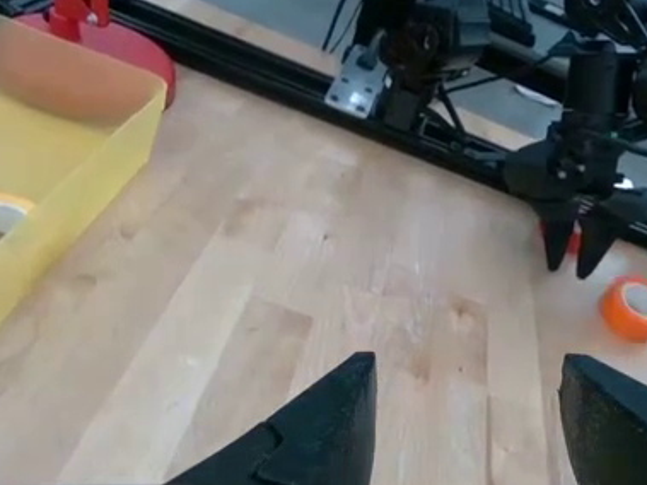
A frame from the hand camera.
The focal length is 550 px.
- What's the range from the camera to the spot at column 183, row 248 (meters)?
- 0.430 m
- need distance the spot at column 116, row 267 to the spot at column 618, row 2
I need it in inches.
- 17.0 in
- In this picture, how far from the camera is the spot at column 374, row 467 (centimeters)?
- 33.2 cm
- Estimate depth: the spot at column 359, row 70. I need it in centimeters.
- 69.6 cm
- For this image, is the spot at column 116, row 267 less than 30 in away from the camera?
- yes
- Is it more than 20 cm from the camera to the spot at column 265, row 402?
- yes
